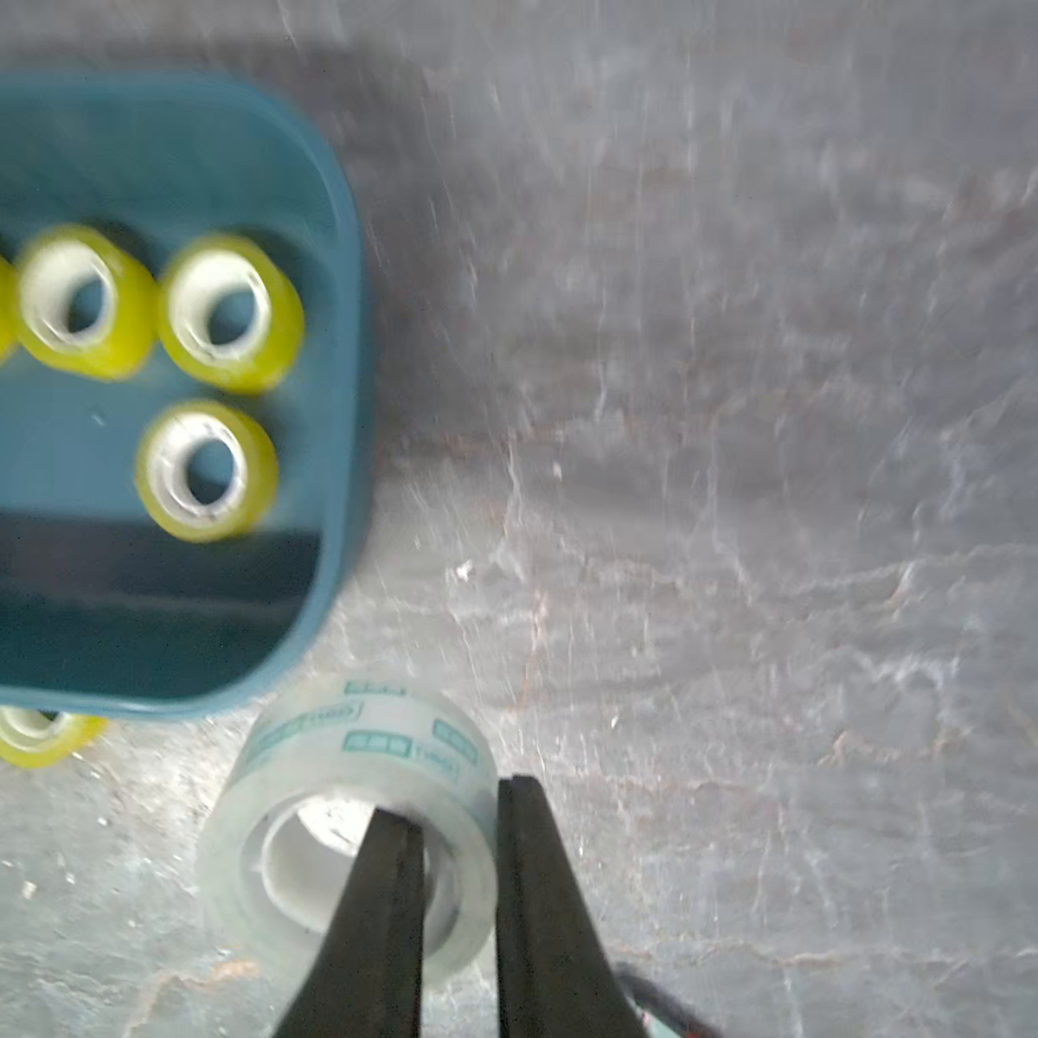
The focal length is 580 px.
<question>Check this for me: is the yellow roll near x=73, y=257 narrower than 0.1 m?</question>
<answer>Yes</answer>
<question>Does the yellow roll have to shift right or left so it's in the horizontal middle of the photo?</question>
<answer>right</answer>
